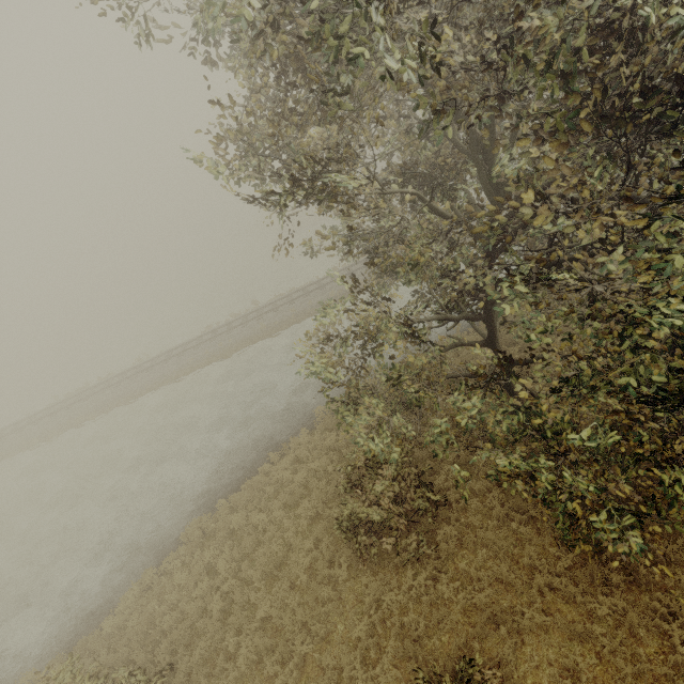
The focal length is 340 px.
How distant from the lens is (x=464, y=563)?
8.96m

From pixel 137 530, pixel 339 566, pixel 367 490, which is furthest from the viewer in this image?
pixel 137 530

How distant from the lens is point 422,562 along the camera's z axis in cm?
968

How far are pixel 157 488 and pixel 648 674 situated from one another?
18175mm

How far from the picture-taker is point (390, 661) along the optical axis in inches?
322

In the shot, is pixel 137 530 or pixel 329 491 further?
pixel 137 530

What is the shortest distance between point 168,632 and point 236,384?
13.4 m

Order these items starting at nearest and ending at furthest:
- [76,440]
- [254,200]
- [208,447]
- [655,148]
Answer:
1. [655,148]
2. [254,200]
3. [208,447]
4. [76,440]

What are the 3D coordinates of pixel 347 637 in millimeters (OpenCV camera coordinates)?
(151, 7588, 8781)

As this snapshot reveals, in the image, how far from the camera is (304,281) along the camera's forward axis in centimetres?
3447

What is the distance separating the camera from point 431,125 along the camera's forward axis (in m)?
7.64

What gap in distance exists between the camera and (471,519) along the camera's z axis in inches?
385

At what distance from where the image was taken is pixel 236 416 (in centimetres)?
1936

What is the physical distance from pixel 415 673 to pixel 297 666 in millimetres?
3002

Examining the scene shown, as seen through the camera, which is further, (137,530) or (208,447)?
(208,447)

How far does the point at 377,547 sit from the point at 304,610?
8.80ft

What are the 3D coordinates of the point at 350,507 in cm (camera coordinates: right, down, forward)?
(22, 446, 924)

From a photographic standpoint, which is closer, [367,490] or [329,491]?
[367,490]

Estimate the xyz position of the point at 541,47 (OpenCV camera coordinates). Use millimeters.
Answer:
(2063, -3047, 3539)
